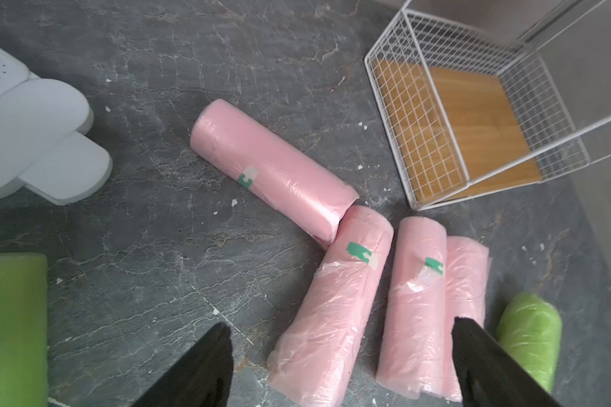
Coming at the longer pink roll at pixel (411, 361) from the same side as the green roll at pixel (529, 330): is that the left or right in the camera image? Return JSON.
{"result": "right"}
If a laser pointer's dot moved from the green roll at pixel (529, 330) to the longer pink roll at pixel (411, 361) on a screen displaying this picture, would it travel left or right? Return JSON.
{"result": "left"}
